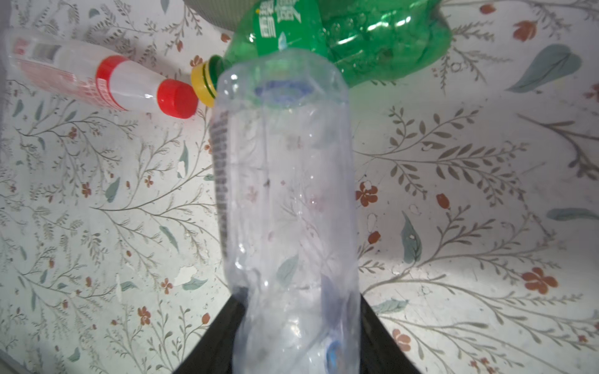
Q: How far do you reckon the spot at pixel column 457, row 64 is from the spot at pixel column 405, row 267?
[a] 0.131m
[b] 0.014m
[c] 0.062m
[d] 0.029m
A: a
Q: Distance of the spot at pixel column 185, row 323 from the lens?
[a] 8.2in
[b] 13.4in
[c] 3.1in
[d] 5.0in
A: a
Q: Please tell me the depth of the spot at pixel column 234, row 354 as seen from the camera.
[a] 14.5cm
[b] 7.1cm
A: b
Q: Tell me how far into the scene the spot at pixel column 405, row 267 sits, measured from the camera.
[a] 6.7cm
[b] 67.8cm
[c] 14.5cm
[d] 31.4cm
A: c
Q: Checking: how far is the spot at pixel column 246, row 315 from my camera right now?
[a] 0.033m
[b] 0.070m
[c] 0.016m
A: b
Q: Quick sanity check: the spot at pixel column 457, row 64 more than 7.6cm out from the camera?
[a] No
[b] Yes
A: b
